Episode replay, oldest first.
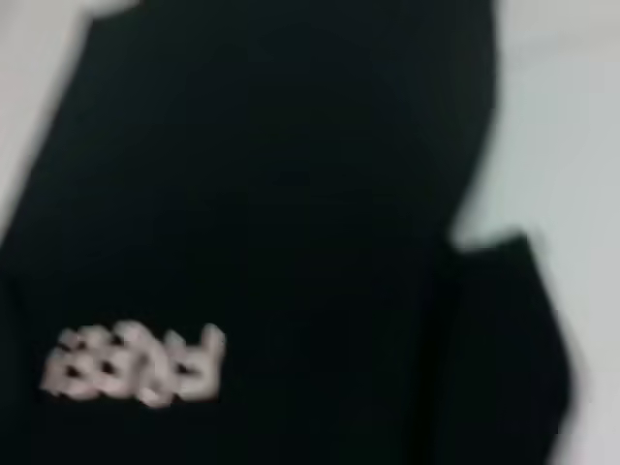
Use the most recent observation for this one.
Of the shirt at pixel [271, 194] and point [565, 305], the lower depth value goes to point [565, 305].
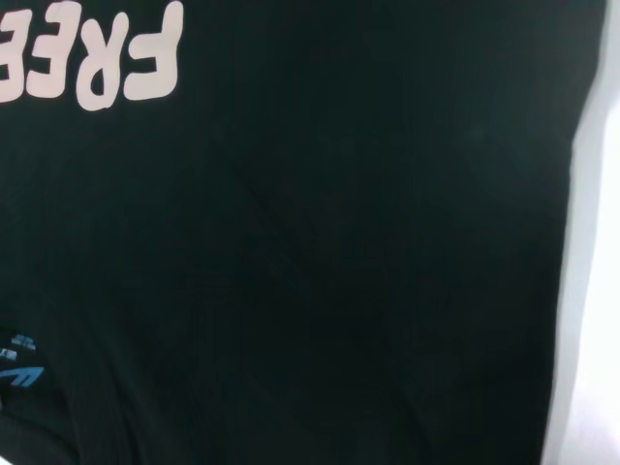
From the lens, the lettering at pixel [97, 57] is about 12.3 in away.
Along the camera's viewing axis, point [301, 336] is 9.1 in out.
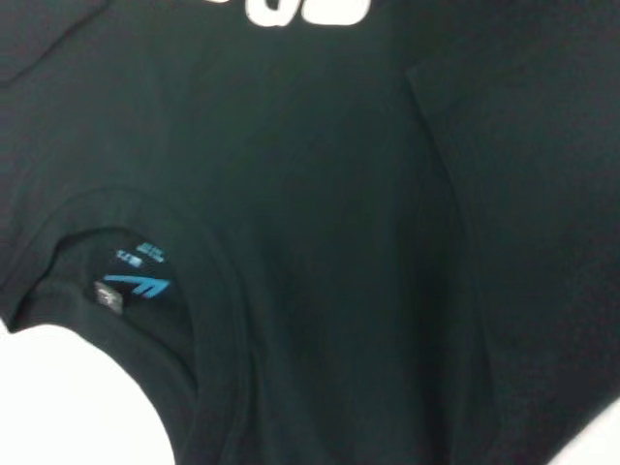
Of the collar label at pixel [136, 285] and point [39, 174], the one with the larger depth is point [39, 174].
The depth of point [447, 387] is 8.6 in.
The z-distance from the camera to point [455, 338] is 8.6 in.
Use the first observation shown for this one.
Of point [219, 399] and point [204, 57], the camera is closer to point [219, 399].
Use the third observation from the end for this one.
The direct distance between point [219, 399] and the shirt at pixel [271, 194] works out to 6.0 in.
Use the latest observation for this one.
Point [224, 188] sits 11.1 in from the camera.
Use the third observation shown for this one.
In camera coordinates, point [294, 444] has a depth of 9.6 in.
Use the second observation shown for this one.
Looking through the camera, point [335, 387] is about 8.8 in away.
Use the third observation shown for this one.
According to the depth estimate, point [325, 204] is 10.0 in from the camera.
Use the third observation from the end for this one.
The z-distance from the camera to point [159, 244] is 19.1 in.
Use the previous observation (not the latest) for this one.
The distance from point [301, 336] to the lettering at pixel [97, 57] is 7.5 in.
